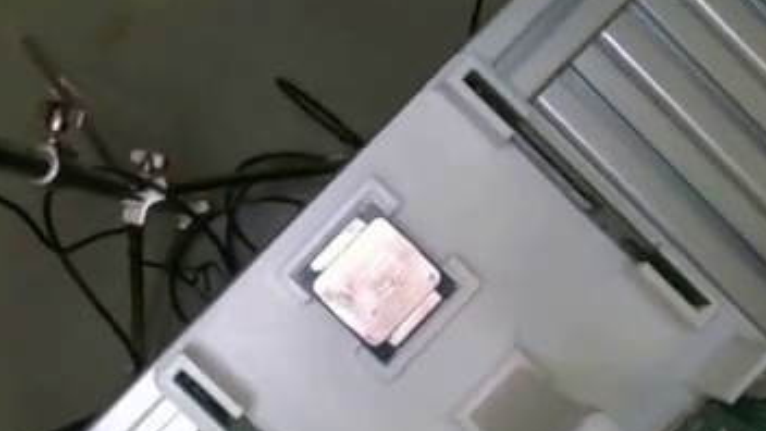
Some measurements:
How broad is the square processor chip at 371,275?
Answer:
About 2.0 in
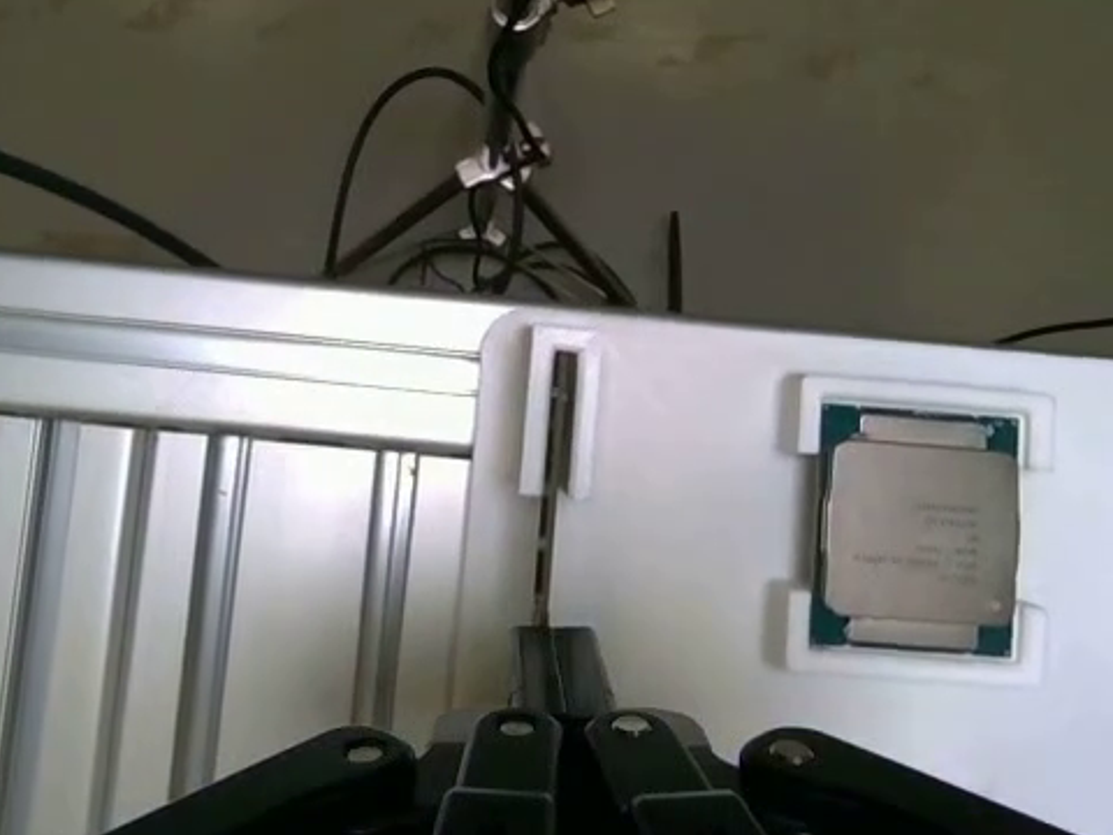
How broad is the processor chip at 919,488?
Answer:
About 1.7 in
